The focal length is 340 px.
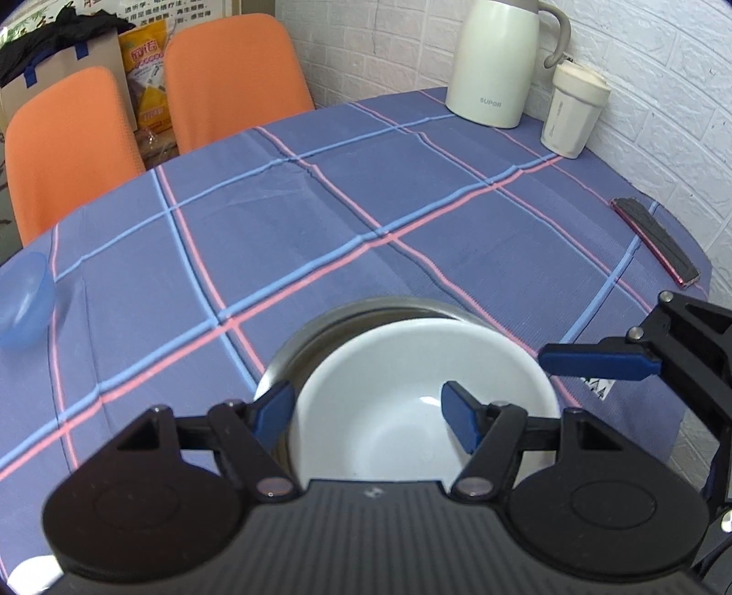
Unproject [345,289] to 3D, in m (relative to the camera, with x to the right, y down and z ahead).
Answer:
(-0.023, -0.010, 0.241)

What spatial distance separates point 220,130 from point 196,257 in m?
0.63

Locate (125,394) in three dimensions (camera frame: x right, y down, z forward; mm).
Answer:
(-168, 60, 174)

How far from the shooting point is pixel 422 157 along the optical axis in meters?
0.37

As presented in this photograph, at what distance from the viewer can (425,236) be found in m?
0.28

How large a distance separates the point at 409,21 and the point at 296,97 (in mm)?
362

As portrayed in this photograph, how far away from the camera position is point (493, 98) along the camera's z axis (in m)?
0.42

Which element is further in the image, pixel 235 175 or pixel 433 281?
pixel 235 175

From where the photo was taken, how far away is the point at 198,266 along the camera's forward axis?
0.803 ft

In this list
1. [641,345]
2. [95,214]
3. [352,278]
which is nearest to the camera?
[641,345]

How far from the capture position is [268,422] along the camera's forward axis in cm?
10.5

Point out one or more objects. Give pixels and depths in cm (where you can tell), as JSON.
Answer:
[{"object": "dark phone", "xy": [656, 239], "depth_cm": 31.8}, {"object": "white thermos jug", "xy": [494, 60], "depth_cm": 37.4}, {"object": "steel bowl", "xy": [330, 320]}, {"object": "pale blue bowl", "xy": [22, 301]}, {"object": "lidded white cup", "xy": [573, 111], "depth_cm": 36.5}, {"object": "white bowl", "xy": [411, 394], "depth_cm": 14.4}]

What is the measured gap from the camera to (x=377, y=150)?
368mm

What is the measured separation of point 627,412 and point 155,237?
422 mm

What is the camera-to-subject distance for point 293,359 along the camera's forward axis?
154 mm

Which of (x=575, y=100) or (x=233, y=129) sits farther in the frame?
(x=233, y=129)

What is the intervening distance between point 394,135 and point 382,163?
8.1cm

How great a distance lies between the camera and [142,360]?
0.19 meters
